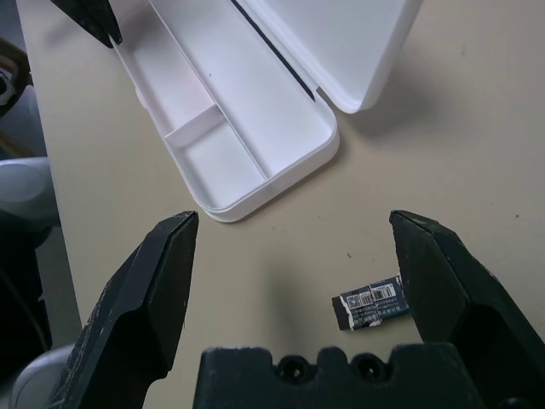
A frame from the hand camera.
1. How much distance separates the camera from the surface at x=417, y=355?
6.1 cm
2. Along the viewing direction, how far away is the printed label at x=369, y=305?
14.0 cm
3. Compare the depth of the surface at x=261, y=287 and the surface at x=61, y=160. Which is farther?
the surface at x=61, y=160
